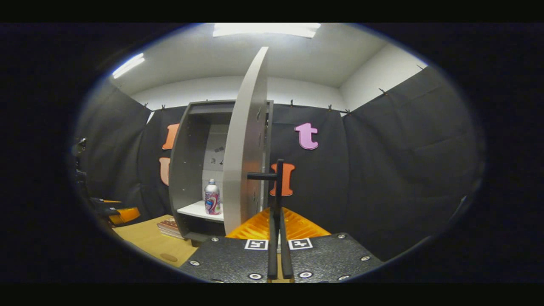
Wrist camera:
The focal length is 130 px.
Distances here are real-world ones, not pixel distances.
Judging from the image, how far is the spot at (198,177) from the spot at (276,137)?
Approx. 0.688 m
If I'm looking through this camera, how far away is the spot at (292,156)?
Approx. 1.013 m
How far from the spot at (278,151) is the spot at (224,109)?
Approx. 0.595 m
Figure out whether the spot at (224,109) or the spot at (292,148) is nearer the camera.
The spot at (224,109)
What's the depth of the spot at (198,177) in this frame?
Approx. 0.679 m
From where this photo was taken, how far away is the spot at (278,151)?
Approx. 1.016 m
The spot at (292,148) is how far from the spot at (343,147)?
Approx. 0.494 m
